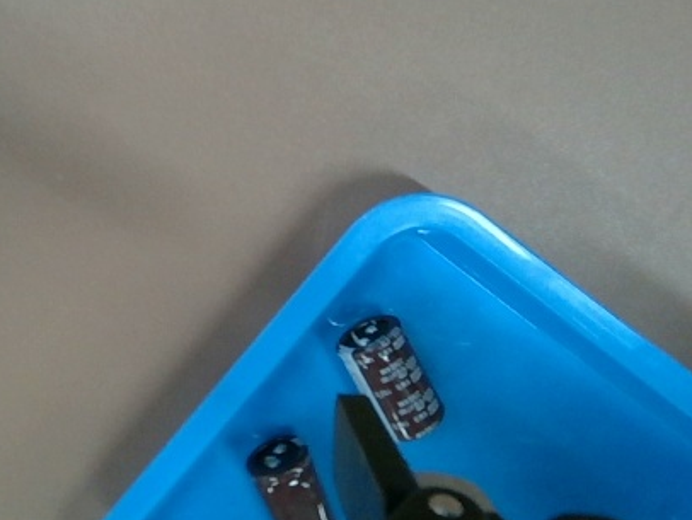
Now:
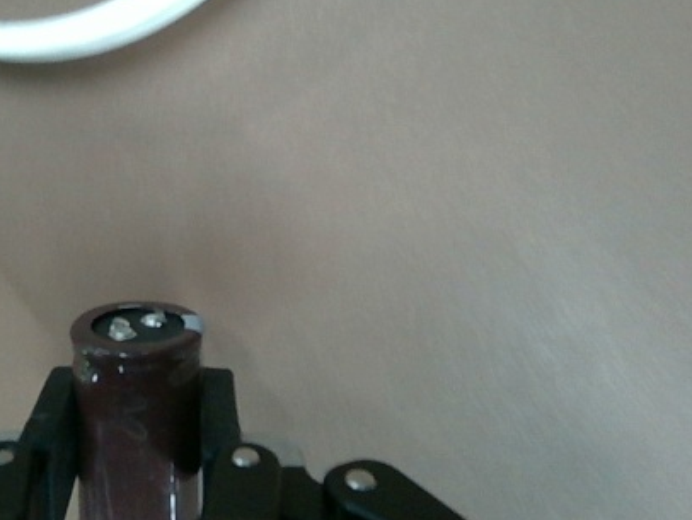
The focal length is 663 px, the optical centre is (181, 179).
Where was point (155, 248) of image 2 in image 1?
out of view
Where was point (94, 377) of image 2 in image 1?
moved
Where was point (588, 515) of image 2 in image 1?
out of view
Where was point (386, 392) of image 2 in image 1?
out of view
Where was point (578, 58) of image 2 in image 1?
out of view
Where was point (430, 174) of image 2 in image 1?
out of view
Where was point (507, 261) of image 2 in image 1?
out of view
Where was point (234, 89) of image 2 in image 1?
out of view
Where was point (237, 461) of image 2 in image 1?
on the gripper
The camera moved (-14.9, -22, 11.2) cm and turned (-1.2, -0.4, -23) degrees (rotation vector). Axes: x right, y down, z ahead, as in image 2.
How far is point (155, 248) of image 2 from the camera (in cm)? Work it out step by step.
In image 1: out of view, so can't triangulate
Depth by eye ~ 18.9 cm
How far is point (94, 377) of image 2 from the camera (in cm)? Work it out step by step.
In image 1: it moved, so can't triangulate
Depth by eye ~ 13.4 cm
